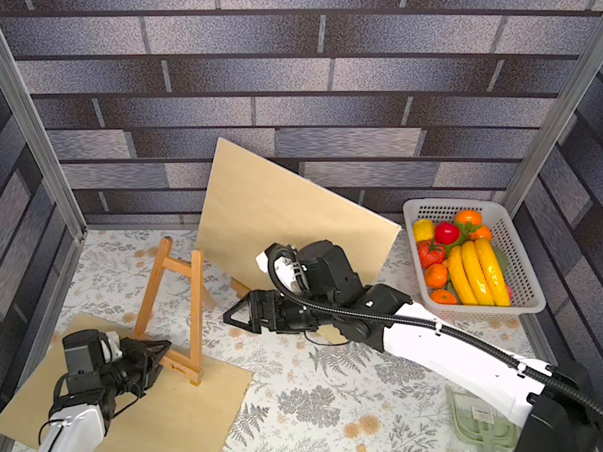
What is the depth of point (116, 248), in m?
1.189
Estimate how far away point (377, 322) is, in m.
0.561
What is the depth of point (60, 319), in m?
1.042
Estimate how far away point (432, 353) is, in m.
0.528
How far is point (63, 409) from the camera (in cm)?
61.6
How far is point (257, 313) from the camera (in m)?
0.664
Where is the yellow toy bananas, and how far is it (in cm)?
(478, 278), 100.4 cm
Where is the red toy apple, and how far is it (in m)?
(446, 232), 1.097 m
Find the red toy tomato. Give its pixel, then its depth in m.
(429, 255), 1.092 m
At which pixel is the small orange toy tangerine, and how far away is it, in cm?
(437, 275), 105.9 cm
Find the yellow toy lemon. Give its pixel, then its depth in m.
(423, 229), 1.137 m
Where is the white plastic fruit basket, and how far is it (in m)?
(468, 260), 1.027 m
